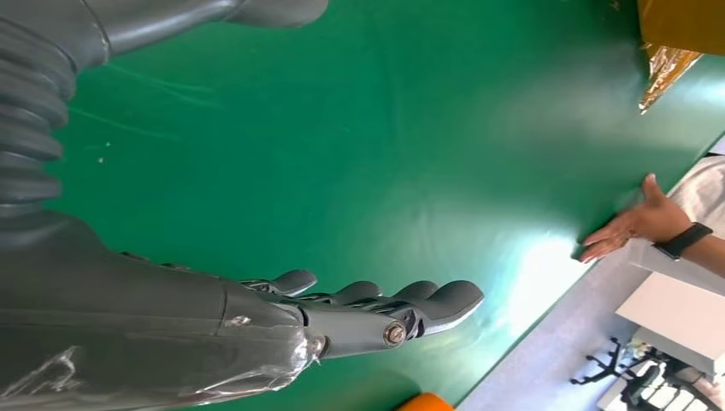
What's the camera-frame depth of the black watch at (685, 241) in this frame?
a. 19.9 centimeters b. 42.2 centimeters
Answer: b.
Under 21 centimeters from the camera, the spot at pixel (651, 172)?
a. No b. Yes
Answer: a.
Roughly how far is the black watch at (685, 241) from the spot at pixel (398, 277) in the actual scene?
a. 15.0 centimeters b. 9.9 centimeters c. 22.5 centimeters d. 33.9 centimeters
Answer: d.
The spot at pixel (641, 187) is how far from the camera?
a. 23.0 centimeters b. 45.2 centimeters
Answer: b.
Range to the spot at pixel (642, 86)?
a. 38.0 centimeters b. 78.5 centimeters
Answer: a.
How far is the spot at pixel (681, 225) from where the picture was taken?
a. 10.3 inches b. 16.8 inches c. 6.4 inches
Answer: b.
